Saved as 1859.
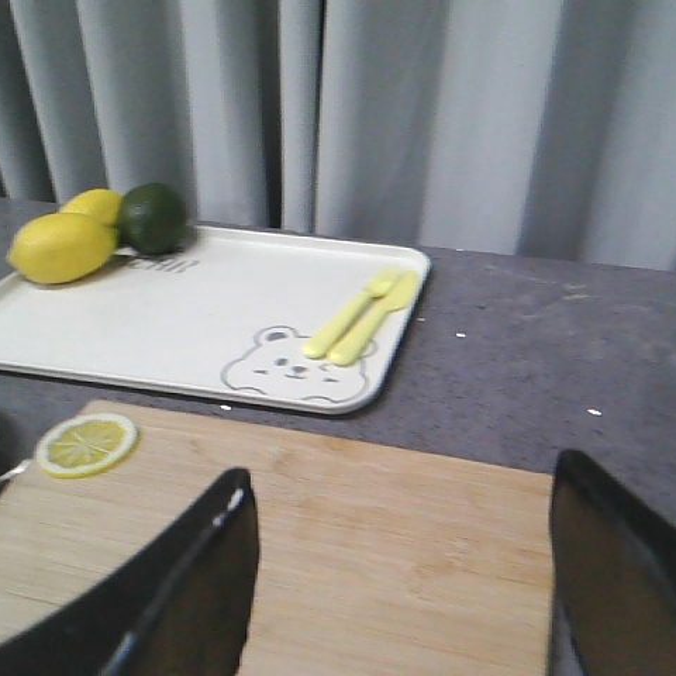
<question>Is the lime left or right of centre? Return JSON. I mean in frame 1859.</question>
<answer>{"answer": "left"}</answer>
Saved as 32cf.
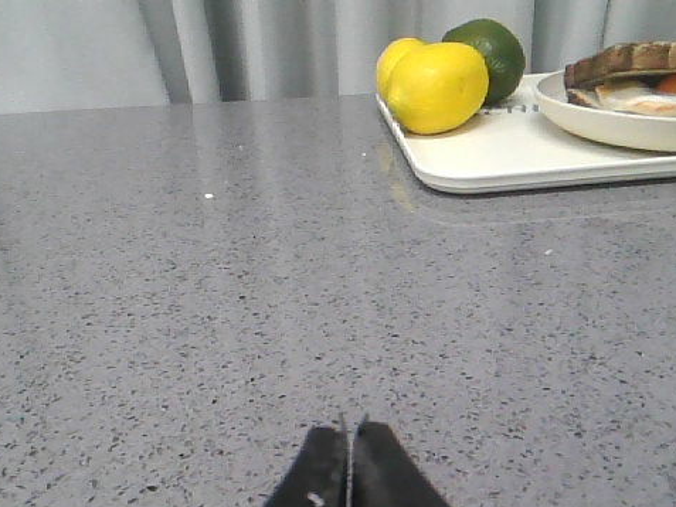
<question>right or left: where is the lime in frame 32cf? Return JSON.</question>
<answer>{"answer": "right"}</answer>
